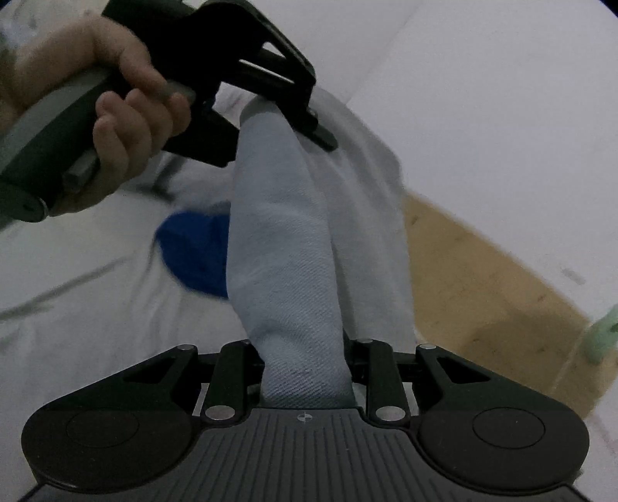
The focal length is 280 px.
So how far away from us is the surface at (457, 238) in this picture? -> Somewhere near 63.4 cm.
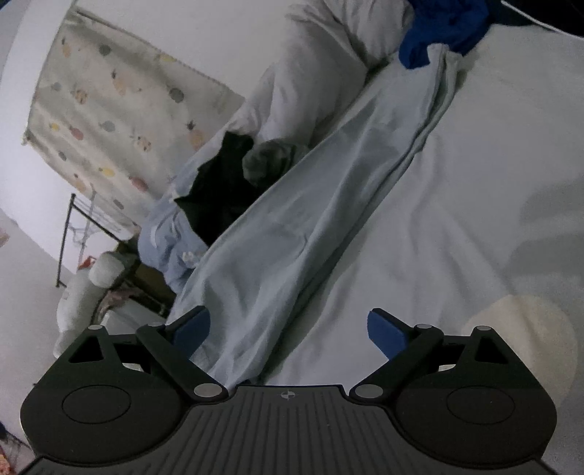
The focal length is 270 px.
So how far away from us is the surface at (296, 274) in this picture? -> Somewhere near 32.2 cm.
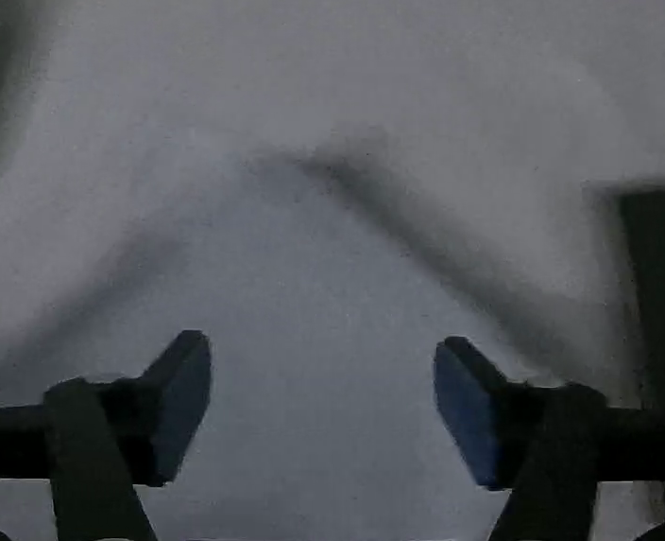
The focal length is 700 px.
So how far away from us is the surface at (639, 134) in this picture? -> Somewhere near 34.6 cm.
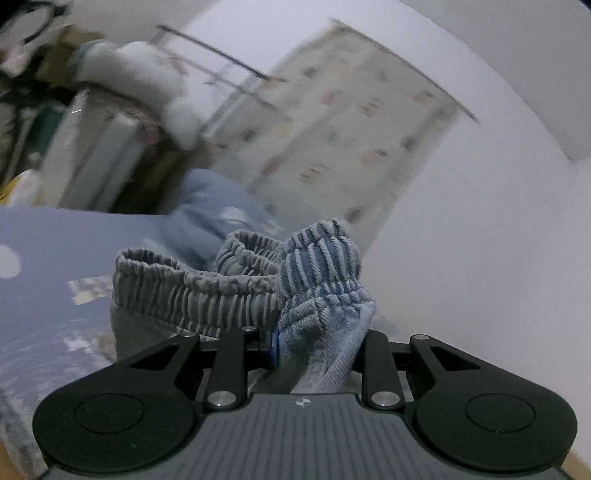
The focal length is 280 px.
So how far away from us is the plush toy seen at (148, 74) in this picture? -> Somewhere near 86.6 cm.
